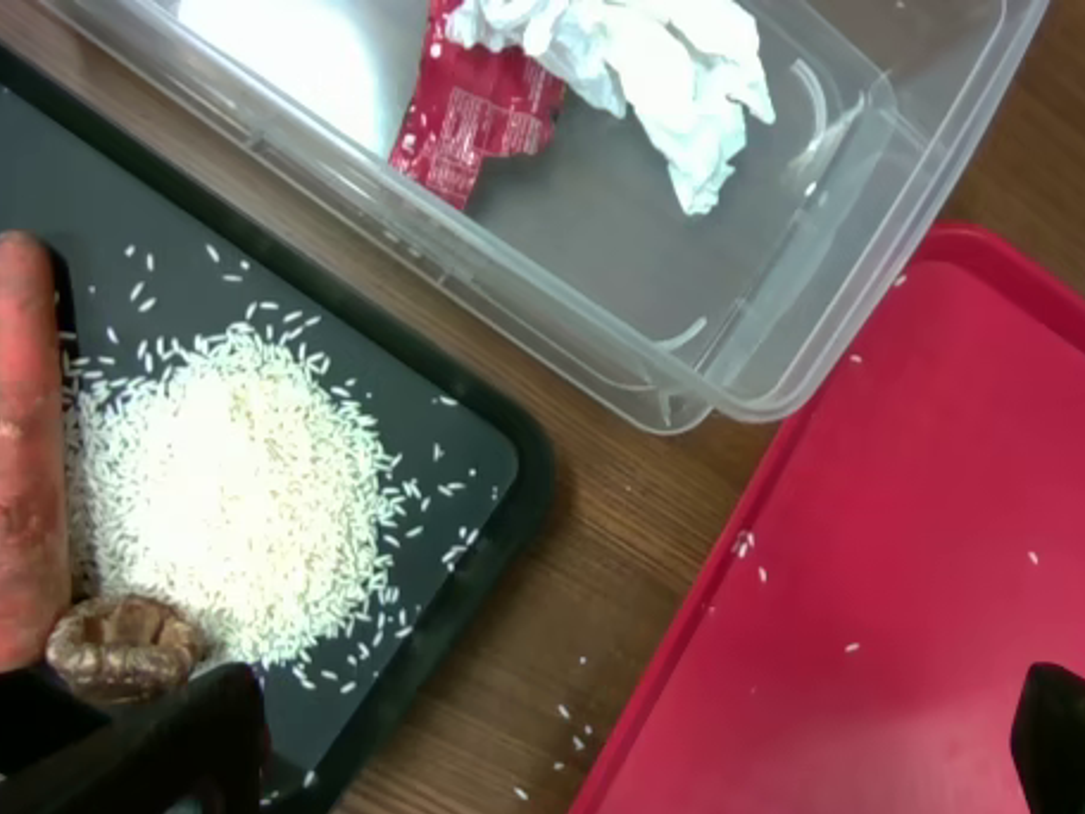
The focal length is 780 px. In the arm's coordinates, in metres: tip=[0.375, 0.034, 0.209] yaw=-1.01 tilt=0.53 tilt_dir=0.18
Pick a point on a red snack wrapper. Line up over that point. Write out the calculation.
Red snack wrapper: at (474, 108)
Spot straight below the gripper: (527, 532)
Gap right in the picture ≈ -0.024 m
Gap up in the picture ≈ 0.158 m
Picture right, in the arm's axes = (cos(yaw), sin(yaw)) = (cos(-1.01), sin(-1.01)) = (0.532, -0.847)
Picture up, in the arm's axes = (-sin(yaw), cos(yaw)) = (0.847, 0.532)
Move = gap right × picture right + gap up × picture up = -0.024 × (0.532, -0.847) + 0.158 × (0.847, 0.532) = (0.121, 0.104) m
Target = tip + move = (0.375, 0.034) + (0.121, 0.104) = (0.496, 0.138) m
Length of the move = √(0.121² + 0.104²) = 0.160 m
Lined up already (within 0.02 m)? 0.160 ≥ 0.02, so no
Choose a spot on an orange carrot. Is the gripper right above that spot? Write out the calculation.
Orange carrot: at (3, 465)
Spot straight below the gripper: (527, 532)
Gap right in the picture ≈ -0.169 m
Gap up in the picture ≈ 0.024 m
Picture right, in the arm's axes = (cos(yaw), sin(yaw)) = (cos(-1.01), sin(-1.01)) = (0.532, -0.847)
Picture up, in the arm's axes = (-sin(yaw), cos(yaw)) = (0.847, 0.532)
Move = gap right × picture right + gap up × picture up = -0.169 × (0.532, -0.847) + 0.024 × (0.847, 0.532) = (-0.070, 0.156) m
Target = tip + move = (0.375, 0.034) + (-0.070, 0.156) = (0.305, 0.190) m
Length of the move = √((-0.070)² + 0.156²) = 0.171 m
Lined up (within 0.02 m)? 0.171 ≥ 0.02, so no
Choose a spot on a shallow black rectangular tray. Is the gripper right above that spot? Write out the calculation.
Shallow black rectangular tray: at (479, 453)
Spot straight below the gripper: (527, 532)
Gap right in the picture ≈ -0.019 m
Gap up in the picture ≈ 0.031 m
Picture right, in the arm's axes = (cos(yaw), sin(yaw)) = (cos(-1.01), sin(-1.01)) = (0.532, -0.847)
Picture up, in the arm's axes = (-sin(yaw), cos(yaw)) = (0.847, 0.532)
Move = gap right × picture right + gap up × picture up = -0.019 × (0.532, -0.847) + 0.031 × (0.847, 0.532) = (0.016, 0.033) m
Target = tip + move = (0.375, 0.034) + (0.016, 0.033) = (0.391, 0.067) m
Length of the move = √(0.016² + 0.033²) = 0.037 m
Lined up (within 0.02 m)? 0.037 ≥ 0.02, so no
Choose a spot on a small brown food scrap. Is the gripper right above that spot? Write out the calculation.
Small brown food scrap: at (122, 643)
Spot straight below the gripper: (527, 532)
Gap right in the picture ≈ -0.134 m
Gap up in the picture ≈ -0.035 m
Picture right, in the arm's axes = (cos(yaw), sin(yaw)) = (cos(-1.01), sin(-1.01)) = (0.532, -0.847)
Picture up, in the arm's axes = (-sin(yaw), cos(yaw)) = (0.847, 0.532)
Move = gap right × picture right + gap up × picture up = -0.134 × (0.532, -0.847) + (-0.035) × (0.847, 0.532) = (-0.101, 0.095) m
Target = tip + move = (0.375, 0.034) + (-0.101, 0.095) = (0.274, 0.129) m
Length of the move = √((-0.101)² + 0.095²) = 0.139 m
Lined up (within 0.02 m)? 0.139 ≥ 0.02, so no
